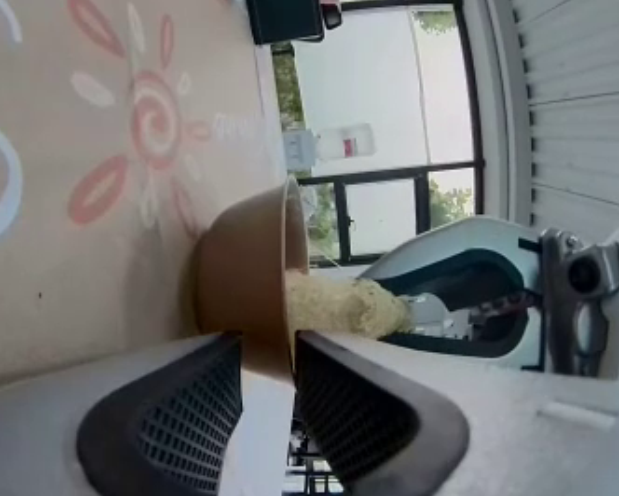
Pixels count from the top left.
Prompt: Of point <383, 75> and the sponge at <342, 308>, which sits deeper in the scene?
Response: point <383, 75>

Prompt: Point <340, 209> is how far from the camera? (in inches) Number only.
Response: 116

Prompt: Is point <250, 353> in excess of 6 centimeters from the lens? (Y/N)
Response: Y

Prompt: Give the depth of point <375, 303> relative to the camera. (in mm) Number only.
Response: 122

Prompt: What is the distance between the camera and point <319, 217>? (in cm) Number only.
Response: 296

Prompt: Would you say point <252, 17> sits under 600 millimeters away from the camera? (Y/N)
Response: Y

